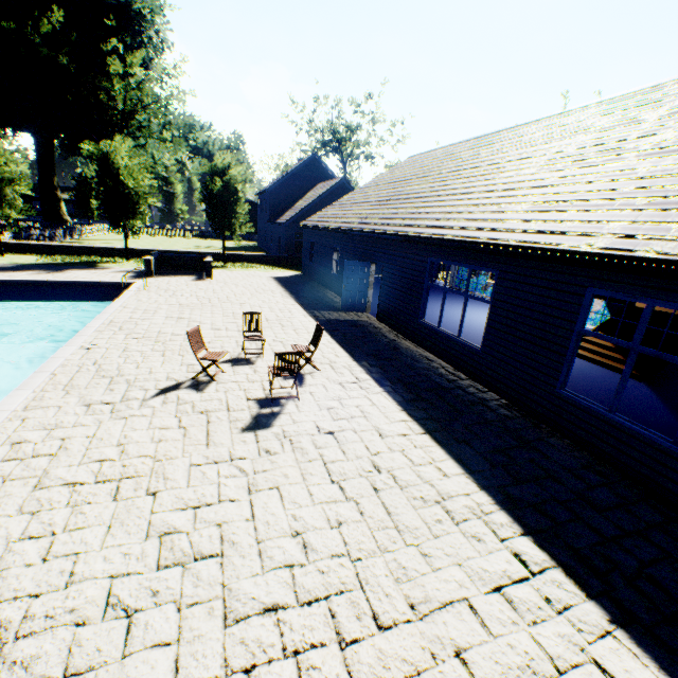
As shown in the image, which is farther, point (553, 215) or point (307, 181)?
point (307, 181)

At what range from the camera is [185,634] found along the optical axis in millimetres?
3008

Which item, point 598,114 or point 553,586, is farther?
point 598,114

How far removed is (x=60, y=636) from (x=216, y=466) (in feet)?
7.56

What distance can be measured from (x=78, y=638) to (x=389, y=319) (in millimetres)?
11407

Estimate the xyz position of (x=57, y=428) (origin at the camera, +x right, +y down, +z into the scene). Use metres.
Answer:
(-4.65, 1.48, 5.61)

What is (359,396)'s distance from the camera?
752 centimetres

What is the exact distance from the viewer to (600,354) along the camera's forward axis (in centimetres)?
1103

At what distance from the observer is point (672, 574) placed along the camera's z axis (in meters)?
3.95

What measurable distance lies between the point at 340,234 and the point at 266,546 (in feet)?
51.8

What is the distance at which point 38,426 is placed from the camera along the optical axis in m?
5.62

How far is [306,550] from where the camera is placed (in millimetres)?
3873

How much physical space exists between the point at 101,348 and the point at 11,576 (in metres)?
6.72

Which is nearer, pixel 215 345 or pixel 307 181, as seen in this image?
pixel 215 345

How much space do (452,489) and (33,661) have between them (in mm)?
4731

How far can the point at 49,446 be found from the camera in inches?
204

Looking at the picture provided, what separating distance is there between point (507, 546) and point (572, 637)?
0.97m

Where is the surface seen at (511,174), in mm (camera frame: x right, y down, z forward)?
(5102, -4882, 10047)

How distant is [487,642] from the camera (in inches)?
123

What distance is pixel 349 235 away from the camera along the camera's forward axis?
16516 millimetres

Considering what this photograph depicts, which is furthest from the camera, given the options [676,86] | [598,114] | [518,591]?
[598,114]

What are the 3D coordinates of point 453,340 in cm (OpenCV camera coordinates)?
(323, 4, 952)

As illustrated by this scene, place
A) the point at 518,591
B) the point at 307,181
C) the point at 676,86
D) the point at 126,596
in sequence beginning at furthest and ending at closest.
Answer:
the point at 307,181 > the point at 676,86 > the point at 518,591 > the point at 126,596
